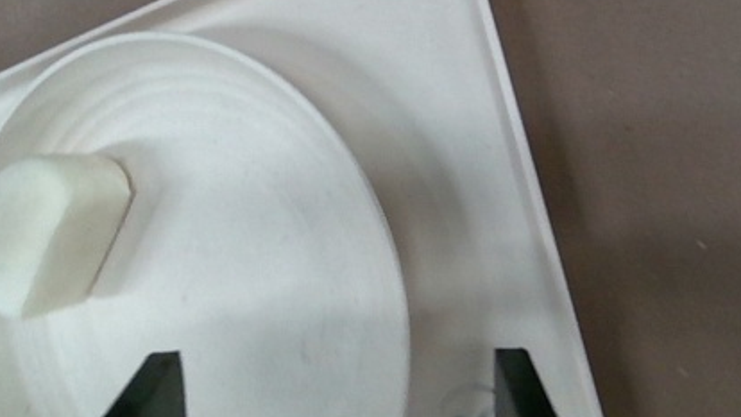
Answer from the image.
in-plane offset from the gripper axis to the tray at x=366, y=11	right 0.6 centimeters and up 8.8 centimeters
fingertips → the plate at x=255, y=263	9.7 centimeters
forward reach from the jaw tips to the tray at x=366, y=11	8.2 centimeters
